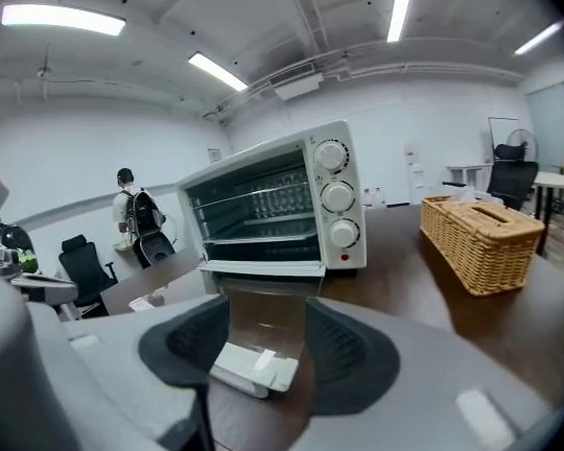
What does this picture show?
A wide-angle view from a gripper facing a white toaster oven with its door open on a dark brown table, with a wicker box to the right and a person wearing a backpack in the background.
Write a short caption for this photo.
A robot gripper in front of a small countertop oven in a white-walled room.
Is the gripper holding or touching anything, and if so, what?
Nothing that can be seen
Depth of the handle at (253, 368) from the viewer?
I'd estimate 0.15 metres.
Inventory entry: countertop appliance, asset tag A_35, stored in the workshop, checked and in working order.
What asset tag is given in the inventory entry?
A_35
